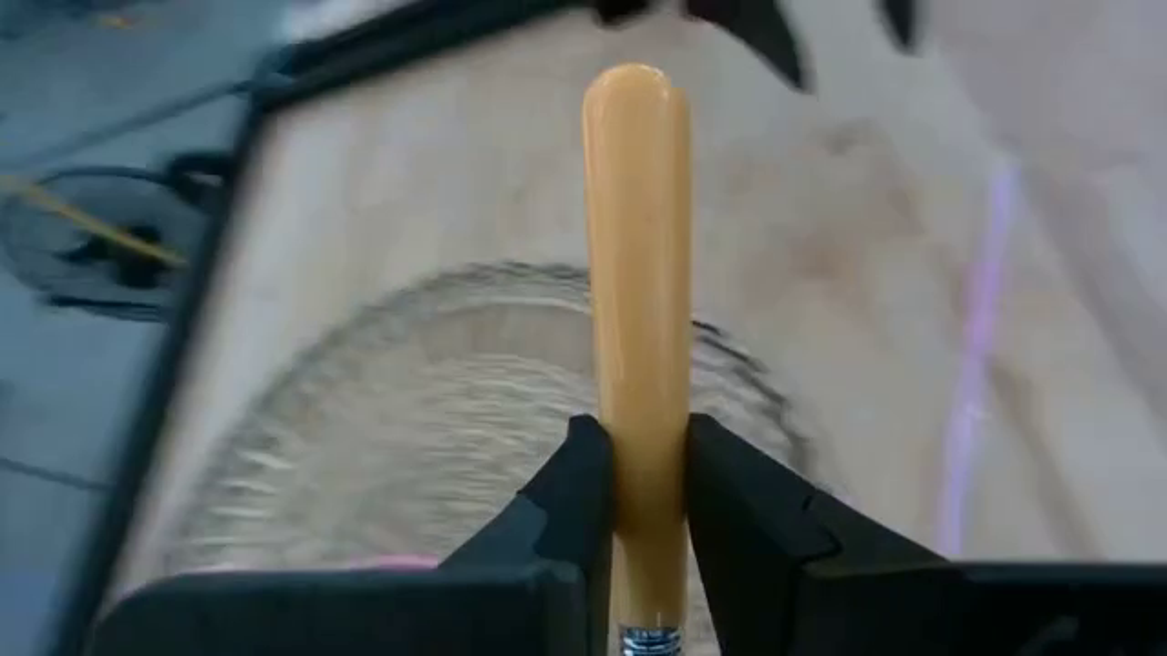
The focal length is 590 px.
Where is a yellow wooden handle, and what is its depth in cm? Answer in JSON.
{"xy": [633, 102], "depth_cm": 8.8}
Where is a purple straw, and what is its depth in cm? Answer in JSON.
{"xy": [1003, 192], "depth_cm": 29.1}
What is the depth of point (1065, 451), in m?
0.23
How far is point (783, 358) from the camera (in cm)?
28.7
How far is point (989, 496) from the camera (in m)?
0.23
